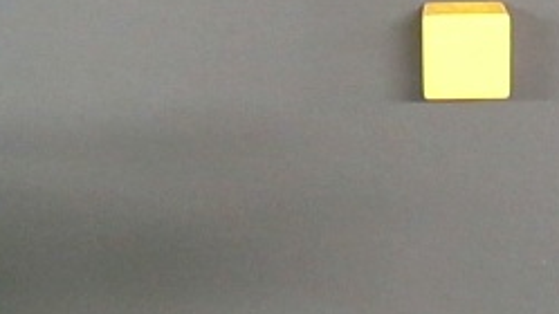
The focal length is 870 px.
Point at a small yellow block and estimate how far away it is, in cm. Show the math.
Pixel: (461, 34)
Opposite edges: (466, 3), (466, 99)
Span in the image = 99 - 3 = 96 px
Real span ≈ 5.6 cm
Distance = focal length × real span / span in the image = 870 × 5.6 / 96 = 50.8 cm
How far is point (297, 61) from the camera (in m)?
0.561
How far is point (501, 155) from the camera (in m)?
0.568
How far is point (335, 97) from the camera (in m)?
0.565
